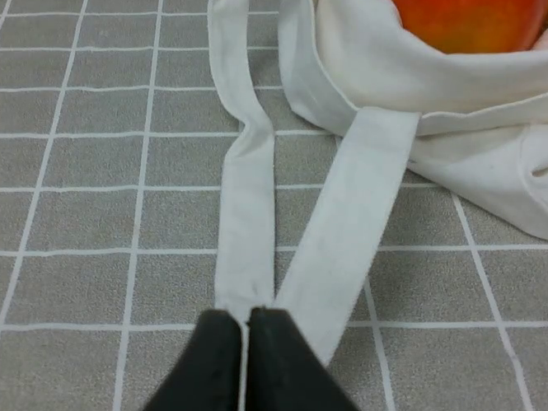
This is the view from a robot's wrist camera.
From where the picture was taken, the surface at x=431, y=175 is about 33.0 centimetres away.
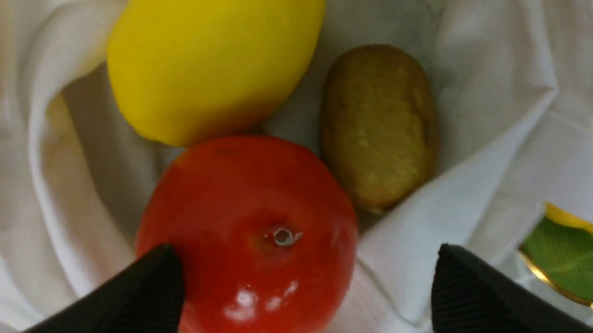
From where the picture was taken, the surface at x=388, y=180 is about 14.4 centimetres away.
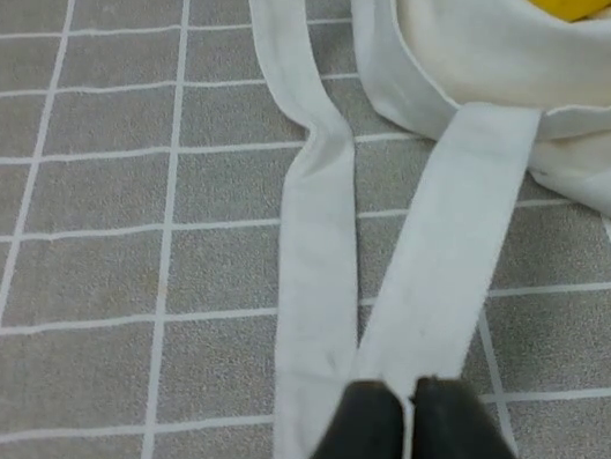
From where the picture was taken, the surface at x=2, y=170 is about 36.2 centimetres away.
